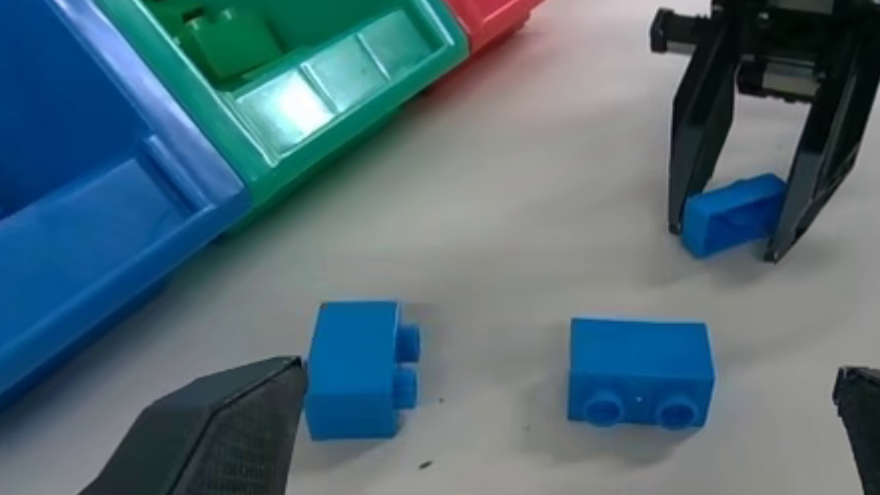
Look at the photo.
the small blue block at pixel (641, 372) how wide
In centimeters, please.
3.1 centimeters
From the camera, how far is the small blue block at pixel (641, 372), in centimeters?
17.0 centimeters
